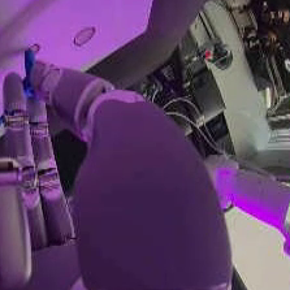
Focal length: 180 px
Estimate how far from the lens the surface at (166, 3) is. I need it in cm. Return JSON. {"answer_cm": 20.0}
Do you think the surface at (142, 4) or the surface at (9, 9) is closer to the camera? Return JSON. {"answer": "surface at (9, 9)"}
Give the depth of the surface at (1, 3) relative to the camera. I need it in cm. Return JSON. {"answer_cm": 5.8}
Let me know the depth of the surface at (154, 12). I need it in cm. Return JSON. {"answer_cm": 20.2}
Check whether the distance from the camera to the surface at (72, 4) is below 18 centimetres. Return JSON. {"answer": true}
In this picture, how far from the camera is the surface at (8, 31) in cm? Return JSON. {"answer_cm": 7.6}
